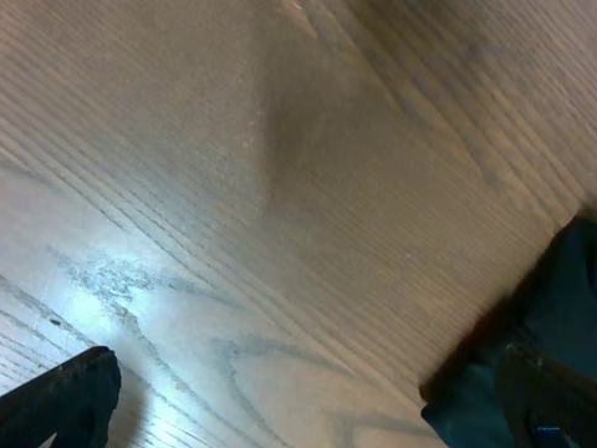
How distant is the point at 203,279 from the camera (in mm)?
285

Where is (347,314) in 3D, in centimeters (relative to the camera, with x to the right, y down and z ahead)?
(3.7, 6.8, 30.5)

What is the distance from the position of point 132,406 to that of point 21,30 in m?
0.26

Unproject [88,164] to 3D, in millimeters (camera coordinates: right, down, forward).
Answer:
(-136, -38, 265)

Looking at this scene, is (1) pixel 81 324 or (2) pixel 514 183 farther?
(2) pixel 514 183

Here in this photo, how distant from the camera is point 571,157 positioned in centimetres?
32.1

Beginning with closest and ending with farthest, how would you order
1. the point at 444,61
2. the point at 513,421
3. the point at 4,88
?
the point at 513,421
the point at 4,88
the point at 444,61

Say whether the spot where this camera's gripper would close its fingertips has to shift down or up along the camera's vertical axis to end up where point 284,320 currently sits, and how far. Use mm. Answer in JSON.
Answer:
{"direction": "down", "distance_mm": 37}

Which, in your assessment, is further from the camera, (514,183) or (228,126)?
(514,183)

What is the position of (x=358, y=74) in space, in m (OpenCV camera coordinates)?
(0.043, -0.107, 0.286)

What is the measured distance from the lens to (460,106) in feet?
0.99

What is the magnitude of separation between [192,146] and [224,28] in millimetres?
81

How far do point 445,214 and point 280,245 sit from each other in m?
0.13

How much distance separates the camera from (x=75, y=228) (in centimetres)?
26.8

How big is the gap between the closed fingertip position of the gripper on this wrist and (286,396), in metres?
0.23

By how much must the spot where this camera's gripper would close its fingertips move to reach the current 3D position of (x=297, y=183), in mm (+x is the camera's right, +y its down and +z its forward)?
(-2, -63, 193)

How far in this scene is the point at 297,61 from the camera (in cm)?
27.9

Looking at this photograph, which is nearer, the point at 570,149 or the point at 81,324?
the point at 81,324

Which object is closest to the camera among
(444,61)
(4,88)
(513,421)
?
(513,421)

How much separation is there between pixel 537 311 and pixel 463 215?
9.6 centimetres

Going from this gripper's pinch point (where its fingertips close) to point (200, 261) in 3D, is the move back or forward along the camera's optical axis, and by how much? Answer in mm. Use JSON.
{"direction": "forward", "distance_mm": 188}

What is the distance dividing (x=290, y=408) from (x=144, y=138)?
222mm

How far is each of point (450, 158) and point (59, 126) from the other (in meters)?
0.27

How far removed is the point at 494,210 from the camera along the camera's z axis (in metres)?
0.32

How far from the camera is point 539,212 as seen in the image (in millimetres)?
322

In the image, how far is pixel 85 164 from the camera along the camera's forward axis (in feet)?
0.87

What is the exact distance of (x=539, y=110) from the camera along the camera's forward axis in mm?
312
